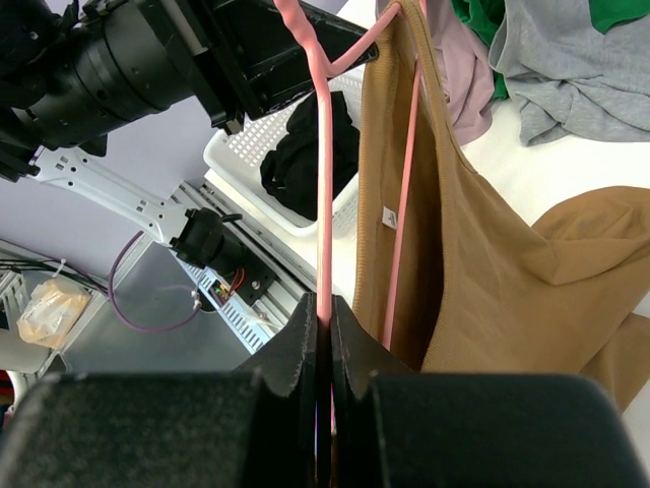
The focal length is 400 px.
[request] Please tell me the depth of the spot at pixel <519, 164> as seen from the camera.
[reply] approx. 539 millimetres
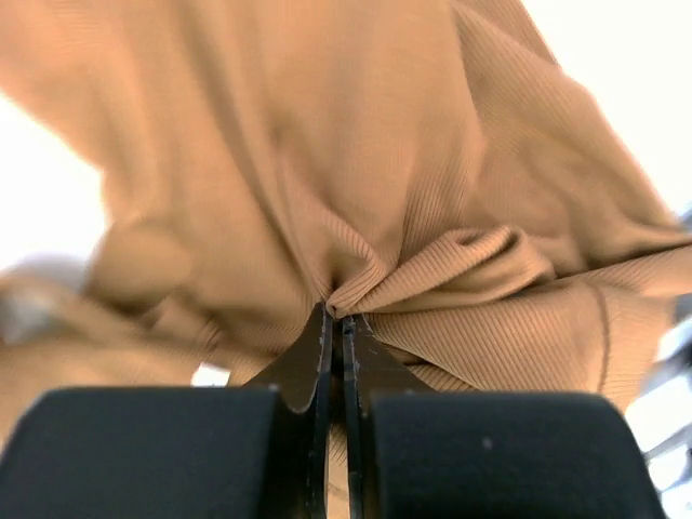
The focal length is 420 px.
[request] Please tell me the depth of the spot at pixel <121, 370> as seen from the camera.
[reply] approx. 161 millimetres
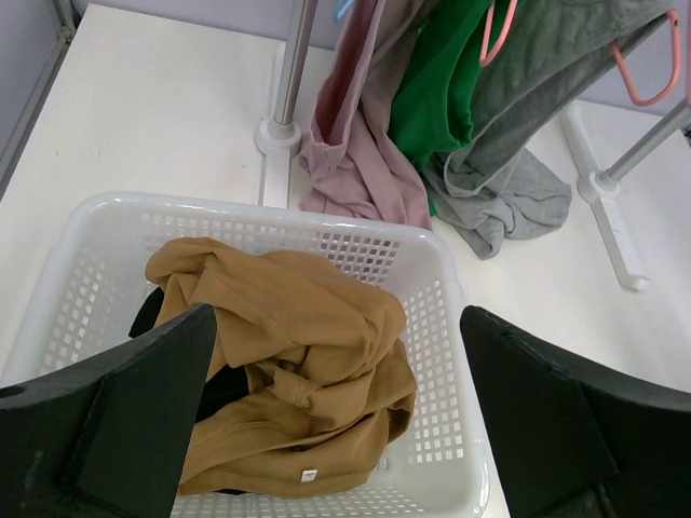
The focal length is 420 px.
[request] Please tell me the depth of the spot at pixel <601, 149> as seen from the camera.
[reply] approx. 751 millimetres
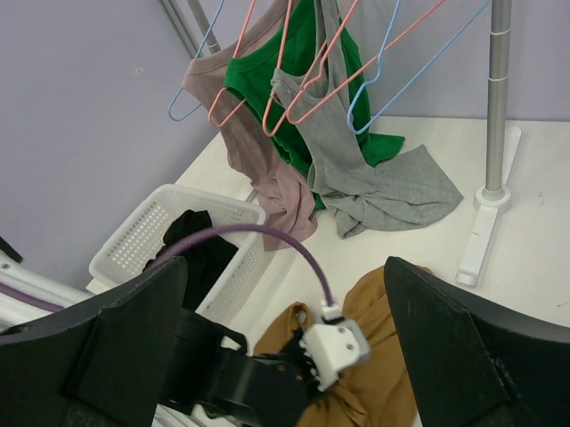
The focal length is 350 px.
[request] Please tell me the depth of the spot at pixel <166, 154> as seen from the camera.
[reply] approx. 1035 millimetres
